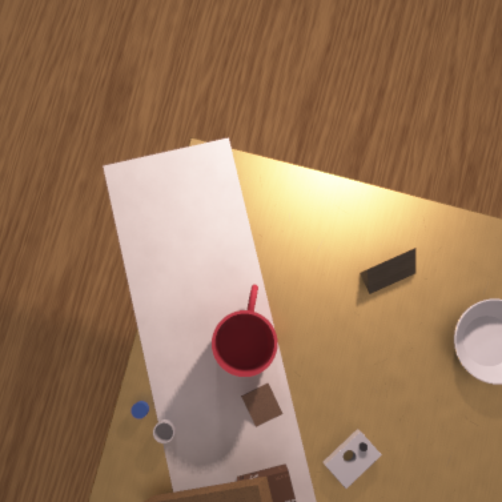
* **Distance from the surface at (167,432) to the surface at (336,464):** 25.2 centimetres
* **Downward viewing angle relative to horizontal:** 83 degrees
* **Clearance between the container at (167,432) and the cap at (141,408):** 2.1 centimetres
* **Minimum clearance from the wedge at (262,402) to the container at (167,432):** 10.7 centimetres
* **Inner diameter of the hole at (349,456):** 1.9 centimetres
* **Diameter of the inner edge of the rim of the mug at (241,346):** 8.2 centimetres
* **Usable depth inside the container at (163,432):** 2.7 centimetres
